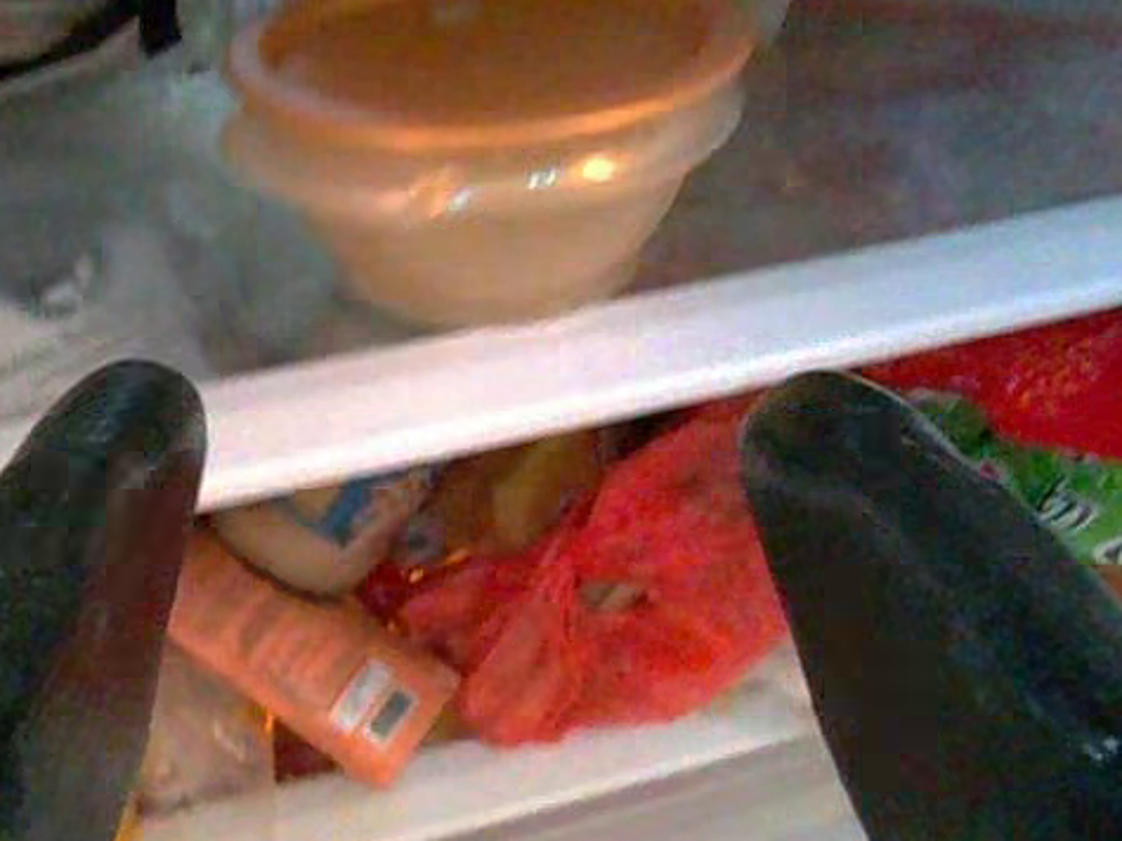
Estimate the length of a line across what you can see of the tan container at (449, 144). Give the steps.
Physical size ~ 12.4 cm
Opposite edges: (225, 144), (719, 144)
Size in the image = 719 - 225 = 494 px
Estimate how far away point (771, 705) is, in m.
0.393
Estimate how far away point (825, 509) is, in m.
0.086
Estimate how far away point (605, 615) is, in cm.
37.0
